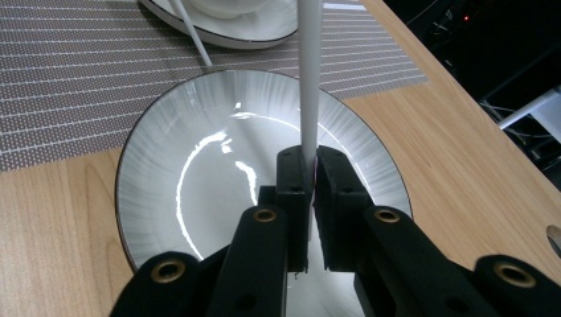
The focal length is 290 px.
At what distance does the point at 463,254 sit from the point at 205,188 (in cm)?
22.6

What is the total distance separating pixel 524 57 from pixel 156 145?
1.637 m

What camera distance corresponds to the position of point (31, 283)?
5.37 inches

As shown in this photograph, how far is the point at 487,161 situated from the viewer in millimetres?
339

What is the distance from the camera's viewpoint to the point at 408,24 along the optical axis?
1.270 meters

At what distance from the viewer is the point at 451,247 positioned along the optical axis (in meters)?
0.246

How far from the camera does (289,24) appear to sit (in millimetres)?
301

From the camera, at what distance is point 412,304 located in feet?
0.151

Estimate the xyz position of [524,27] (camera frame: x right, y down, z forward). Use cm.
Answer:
(111.1, -59.7, 129.4)

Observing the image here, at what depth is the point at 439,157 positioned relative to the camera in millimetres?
308

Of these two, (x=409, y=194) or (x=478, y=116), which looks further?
(x=478, y=116)

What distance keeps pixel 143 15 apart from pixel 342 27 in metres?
0.246

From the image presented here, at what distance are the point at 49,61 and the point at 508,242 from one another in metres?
0.420

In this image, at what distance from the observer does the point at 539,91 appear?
4.627 ft

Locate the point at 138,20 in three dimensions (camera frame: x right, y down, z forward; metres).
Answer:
(-0.125, -0.123, 0.252)

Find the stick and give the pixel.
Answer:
[310,73]

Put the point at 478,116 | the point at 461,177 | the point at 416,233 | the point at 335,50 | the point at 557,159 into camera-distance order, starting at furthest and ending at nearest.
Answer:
the point at 557,159 → the point at 478,116 → the point at 335,50 → the point at 461,177 → the point at 416,233

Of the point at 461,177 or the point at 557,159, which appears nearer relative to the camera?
the point at 461,177
